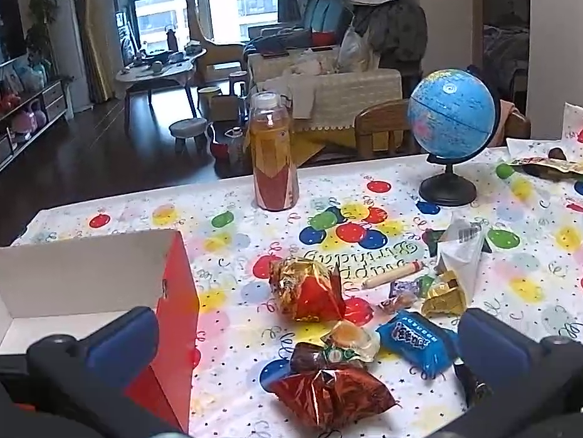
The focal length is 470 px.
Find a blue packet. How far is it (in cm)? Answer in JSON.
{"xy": [418, 340], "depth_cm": 42.9}
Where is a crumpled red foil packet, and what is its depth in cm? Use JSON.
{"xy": [333, 393], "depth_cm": 36.7}
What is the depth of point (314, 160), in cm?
240.9
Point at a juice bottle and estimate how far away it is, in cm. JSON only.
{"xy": [274, 152], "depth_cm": 70.9}
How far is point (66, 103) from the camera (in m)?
4.18
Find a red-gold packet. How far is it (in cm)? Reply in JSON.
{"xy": [308, 290], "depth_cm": 49.3}
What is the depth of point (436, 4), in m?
2.16
